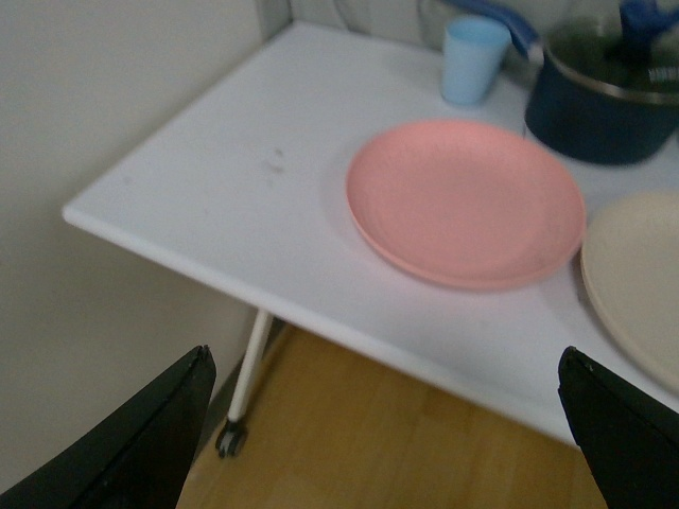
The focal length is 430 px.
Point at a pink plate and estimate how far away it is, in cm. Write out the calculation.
Location: (458, 200)
Edges: (349, 204), (584, 204)
Apparent span = 584 - 349 = 235 px
Physical span ~ 22.2 cm
Depth = focal length * physical span / apparent span = 430 * 22.2 / 235 = 40.6 cm
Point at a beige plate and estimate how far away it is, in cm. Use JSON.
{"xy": [630, 246], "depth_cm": 38.9}
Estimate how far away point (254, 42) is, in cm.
63.1
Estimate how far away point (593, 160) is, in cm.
47.7
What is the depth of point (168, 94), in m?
0.519
